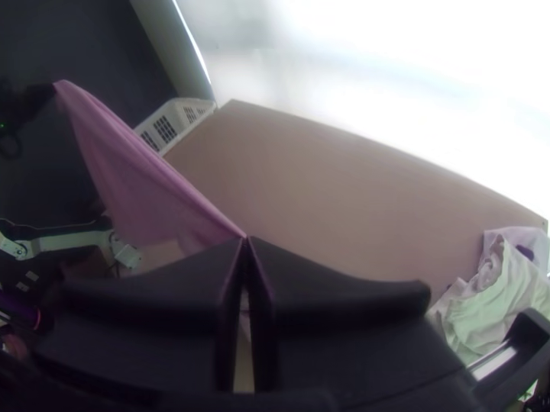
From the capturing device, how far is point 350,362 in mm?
35

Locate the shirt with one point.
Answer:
[140, 175]

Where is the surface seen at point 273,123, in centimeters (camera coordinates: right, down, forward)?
(-0.1, -27.1, 84.1)

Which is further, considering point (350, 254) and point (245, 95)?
point (245, 95)

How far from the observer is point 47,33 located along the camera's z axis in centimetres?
83.6

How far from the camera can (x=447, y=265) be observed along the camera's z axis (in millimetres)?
452

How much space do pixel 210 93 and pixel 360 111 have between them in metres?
0.92

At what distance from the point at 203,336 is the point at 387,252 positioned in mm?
540

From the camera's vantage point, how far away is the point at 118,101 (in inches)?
54.79

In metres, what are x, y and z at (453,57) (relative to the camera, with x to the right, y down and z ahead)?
(0.455, -0.340, 0.456)

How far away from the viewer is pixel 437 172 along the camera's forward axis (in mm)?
579

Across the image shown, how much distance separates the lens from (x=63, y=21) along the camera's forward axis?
2.833ft

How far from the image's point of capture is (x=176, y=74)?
145.8 centimetres

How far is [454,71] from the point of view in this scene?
0.48 m

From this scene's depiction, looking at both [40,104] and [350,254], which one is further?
[350,254]

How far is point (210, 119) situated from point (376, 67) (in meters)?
0.64

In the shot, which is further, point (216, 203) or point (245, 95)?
point (245, 95)

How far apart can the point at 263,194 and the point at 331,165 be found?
0.20 metres
